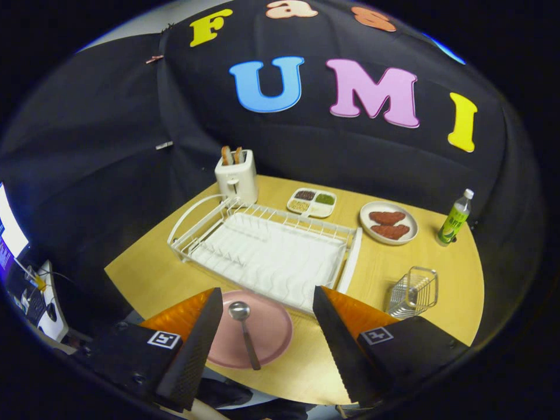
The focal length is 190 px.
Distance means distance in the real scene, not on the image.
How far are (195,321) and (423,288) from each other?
0.42m

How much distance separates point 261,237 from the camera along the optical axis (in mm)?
511

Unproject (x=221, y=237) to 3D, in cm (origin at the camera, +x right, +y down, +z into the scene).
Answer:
(-16.3, 8.9, 51.7)

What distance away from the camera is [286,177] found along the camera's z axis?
89.4 centimetres

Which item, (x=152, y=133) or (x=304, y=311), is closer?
(x=304, y=311)

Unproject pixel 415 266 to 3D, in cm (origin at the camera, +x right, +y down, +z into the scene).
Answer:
(27.5, 12.5, 29.6)

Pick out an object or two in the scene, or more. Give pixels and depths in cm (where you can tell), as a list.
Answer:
- pink plate [269,332]: 27.8 cm
- spoon [245,332]: 27.6 cm
- wire basket [413,290]
- white dish rack [269,251]: 46.8 cm

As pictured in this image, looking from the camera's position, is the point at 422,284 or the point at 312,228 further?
the point at 312,228

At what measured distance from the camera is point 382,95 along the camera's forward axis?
496mm

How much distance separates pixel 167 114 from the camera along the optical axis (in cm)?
78.1

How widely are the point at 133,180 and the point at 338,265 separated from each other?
1.00 m

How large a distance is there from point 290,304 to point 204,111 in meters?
0.99

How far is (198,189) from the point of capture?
3.513ft

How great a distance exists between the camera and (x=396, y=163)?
2.113 feet

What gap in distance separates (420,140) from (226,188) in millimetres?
760

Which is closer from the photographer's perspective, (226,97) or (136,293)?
(136,293)

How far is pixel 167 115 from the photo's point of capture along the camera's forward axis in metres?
0.78

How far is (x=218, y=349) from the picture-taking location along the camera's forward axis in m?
0.24
